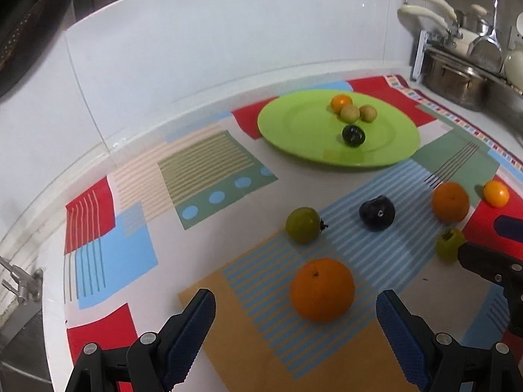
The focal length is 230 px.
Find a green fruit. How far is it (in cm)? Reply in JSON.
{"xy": [303, 225], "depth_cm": 17.0}
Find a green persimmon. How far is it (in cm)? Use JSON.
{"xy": [450, 244], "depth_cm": 15.5}
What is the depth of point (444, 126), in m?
0.32
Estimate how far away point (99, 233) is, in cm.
19.3
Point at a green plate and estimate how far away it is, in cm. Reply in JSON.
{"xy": [299, 126], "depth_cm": 28.3}
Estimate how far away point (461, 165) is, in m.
0.25
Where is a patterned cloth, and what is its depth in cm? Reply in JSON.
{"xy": [317, 369], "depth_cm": 12.8}
